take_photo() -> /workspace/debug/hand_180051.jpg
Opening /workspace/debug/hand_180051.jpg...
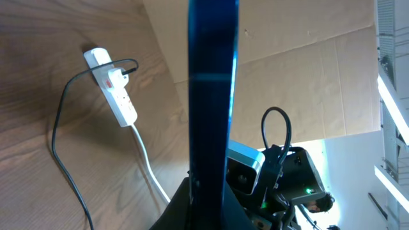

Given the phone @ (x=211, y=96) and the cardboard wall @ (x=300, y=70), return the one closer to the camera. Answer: The phone
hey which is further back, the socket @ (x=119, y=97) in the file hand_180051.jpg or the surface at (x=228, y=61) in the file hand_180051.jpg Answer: The socket @ (x=119, y=97) in the file hand_180051.jpg
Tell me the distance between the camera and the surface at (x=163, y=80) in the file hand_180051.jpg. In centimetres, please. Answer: 87.0 cm
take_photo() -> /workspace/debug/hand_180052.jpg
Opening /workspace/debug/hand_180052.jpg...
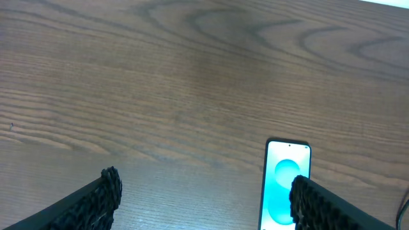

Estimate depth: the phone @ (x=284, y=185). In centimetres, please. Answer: 33.6 cm
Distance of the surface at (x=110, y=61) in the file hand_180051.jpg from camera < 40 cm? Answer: Nope
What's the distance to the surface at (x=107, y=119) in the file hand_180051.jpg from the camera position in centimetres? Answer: 51.8 cm
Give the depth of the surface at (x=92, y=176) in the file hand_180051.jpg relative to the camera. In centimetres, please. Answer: 44.0 cm
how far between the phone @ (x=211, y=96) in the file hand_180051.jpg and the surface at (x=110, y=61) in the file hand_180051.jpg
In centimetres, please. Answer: 55.7 cm
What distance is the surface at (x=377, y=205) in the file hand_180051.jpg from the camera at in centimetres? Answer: 397.5 cm
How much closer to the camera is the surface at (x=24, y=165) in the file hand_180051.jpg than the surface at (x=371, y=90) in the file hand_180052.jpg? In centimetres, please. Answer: 5.1 cm
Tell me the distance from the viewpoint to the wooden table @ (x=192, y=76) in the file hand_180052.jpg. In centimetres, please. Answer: 35.9 cm
